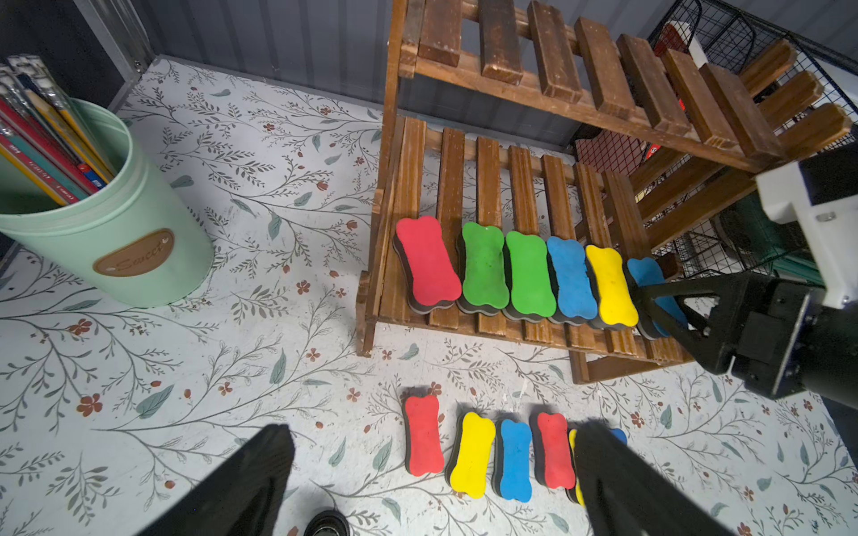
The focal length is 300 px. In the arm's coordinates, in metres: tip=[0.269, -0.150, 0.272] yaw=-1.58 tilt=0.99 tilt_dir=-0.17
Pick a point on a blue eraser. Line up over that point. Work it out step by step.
Blue eraser: at (516, 436)
Where the gripper would land: (372, 443)
Error right in the image ~ 0.159 m
Error up in the image ~ 0.006 m
Image right, in the arm's axes = (cos(yaw), sin(yaw)) = (cos(-1.58), sin(-1.58)) = (-0.009, -1.000)
Image up, in the arm's axes = (-sin(yaw), cos(yaw)) = (1.000, -0.009)
Move = error right * image right + error up * image up = 0.159 * (-0.009, -1.000) + 0.006 * (1.000, -0.009) = (0.005, -0.159) m
Goal = tip + move = (0.269, -0.150) + (0.005, -0.159) = (0.274, -0.309) m
Length of the move = sqrt(0.005**2 + (-0.159)**2) = 0.159 m
Lined up before moving (within 0.02 m)? 0.159 >= 0.02, so no
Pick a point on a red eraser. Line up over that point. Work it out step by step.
Red eraser: at (424, 460)
Where the gripper would land: (372, 443)
Error right in the image ~ 0.053 m
Error up in the image ~ -0.015 m
Image right, in the arm's axes = (cos(yaw), sin(yaw)) = (cos(-1.58), sin(-1.58)) = (-0.009, -1.000)
Image up, in the arm's axes = (-sin(yaw), cos(yaw)) = (1.000, -0.009)
Move = error right * image right + error up * image up = 0.053 * (-0.009, -1.000) + (-0.015) * (1.000, -0.009) = (-0.015, -0.053) m
Goal = tip + move = (0.269, -0.150) + (-0.015, -0.053) = (0.254, -0.203) m
Length of the move = sqrt((-0.015)**2 + (-0.053)**2) = 0.055 m
Lined up before moving (within 0.02 m)? 0.055 >= 0.02, so no
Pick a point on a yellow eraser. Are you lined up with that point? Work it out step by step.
Yellow eraser: at (478, 429)
Where the gripper would land: (372, 443)
Error right in the image ~ 0.113 m
Error up in the image ~ 0.013 m
Image right, in the arm's axes = (cos(yaw), sin(yaw)) = (cos(-1.58), sin(-1.58)) = (-0.009, -1.000)
Image up, in the arm's axes = (-sin(yaw), cos(yaw)) = (1.000, -0.009)
Move = error right * image right + error up * image up = 0.113 * (-0.009, -1.000) + 0.013 * (1.000, -0.009) = (0.012, -0.113) m
Goal = tip + move = (0.269, -0.150) + (0.012, -0.113) = (0.281, -0.263) m
Length of the move = sqrt(0.012**2 + (-0.113)**2) = 0.114 m
Lined up (within 0.02 m)? 0.114 >= 0.02, so no
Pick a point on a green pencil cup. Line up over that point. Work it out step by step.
Green pencil cup: at (126, 239)
Where the gripper would land: (372, 443)
Error right in the image ~ -0.214 m
Error up in the image ~ 0.136 m
Image right, in the arm's axes = (cos(yaw), sin(yaw)) = (cos(-1.58), sin(-1.58)) = (-0.009, -1.000)
Image up, in the arm's axes = (-sin(yaw), cos(yaw)) = (1.000, -0.009)
Move = error right * image right + error up * image up = -0.214 * (-0.009, -1.000) + 0.136 * (1.000, -0.009) = (0.138, 0.213) m
Goal = tip + move = (0.269, -0.150) + (0.138, 0.213) = (0.407, 0.063) m
Length of the move = sqrt(0.138**2 + 0.213**2) = 0.254 m
Lined up before moving (within 0.02 m)? 0.254 >= 0.02, so no
